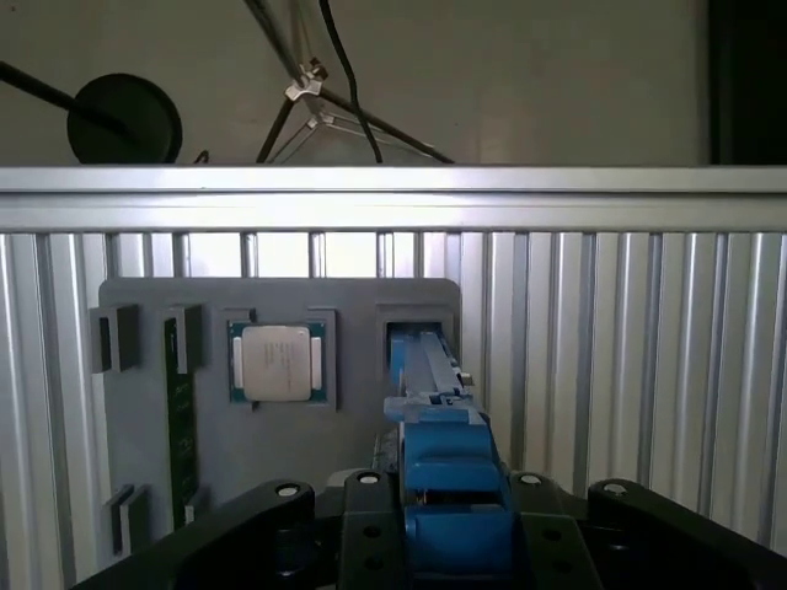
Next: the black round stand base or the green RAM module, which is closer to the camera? The green RAM module.
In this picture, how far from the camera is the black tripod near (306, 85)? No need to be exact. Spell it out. Twenty-eight inches.
